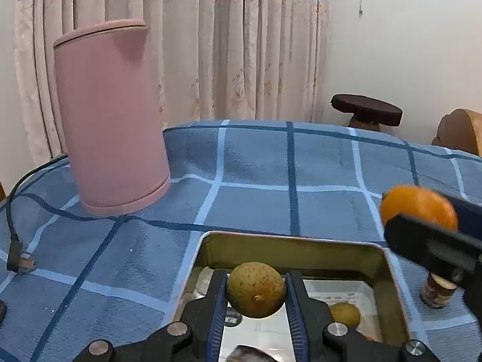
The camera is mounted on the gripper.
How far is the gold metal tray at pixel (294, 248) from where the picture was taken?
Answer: 209 mm.
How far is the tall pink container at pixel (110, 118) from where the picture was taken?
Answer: 239 mm.
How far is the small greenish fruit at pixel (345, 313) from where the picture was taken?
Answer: 170 mm.
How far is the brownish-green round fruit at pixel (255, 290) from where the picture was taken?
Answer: 103 mm.
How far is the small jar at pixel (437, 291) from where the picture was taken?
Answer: 183 mm.
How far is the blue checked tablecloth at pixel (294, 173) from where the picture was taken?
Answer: 367 mm.
